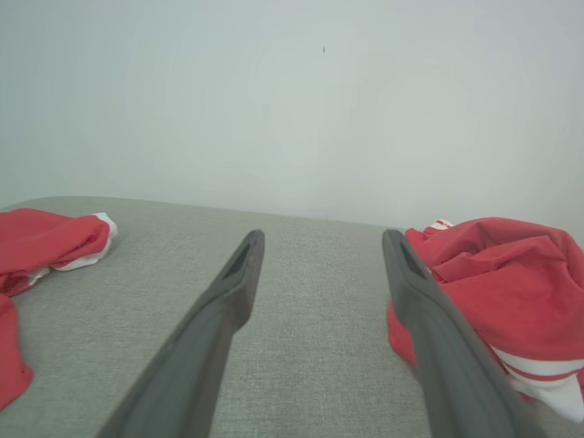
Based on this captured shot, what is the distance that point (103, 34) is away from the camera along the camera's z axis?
0.501 metres

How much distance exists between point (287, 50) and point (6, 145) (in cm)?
54.7

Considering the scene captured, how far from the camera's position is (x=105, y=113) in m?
0.553

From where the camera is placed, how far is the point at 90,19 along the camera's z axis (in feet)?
1.613

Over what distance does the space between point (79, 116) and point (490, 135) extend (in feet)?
2.579

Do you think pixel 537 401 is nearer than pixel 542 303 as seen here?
No

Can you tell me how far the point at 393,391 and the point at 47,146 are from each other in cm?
69.5

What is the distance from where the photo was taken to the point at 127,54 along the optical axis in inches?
20.23

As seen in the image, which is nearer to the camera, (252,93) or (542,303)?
(542,303)

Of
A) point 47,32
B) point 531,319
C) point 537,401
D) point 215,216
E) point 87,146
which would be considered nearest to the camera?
point 531,319

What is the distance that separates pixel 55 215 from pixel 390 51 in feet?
1.796

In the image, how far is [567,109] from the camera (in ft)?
1.821

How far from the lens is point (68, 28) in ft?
1.630

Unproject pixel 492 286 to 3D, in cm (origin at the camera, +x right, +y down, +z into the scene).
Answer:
(13.8, 4.6, 18.7)

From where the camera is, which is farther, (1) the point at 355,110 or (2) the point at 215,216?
(1) the point at 355,110

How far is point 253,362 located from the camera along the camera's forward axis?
0.714ft

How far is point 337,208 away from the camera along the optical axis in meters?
0.639

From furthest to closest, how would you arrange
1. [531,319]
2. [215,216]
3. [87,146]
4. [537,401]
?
[87,146] → [215,216] → [537,401] → [531,319]

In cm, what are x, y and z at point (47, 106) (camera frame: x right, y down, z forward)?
(-42.8, -19.8, 54.7)

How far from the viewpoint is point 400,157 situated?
59.3 cm

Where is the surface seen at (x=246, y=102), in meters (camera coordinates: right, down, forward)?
(-0.080, -0.210, 0.548)

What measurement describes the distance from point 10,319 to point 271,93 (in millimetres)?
469

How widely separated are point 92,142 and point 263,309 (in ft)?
1.682
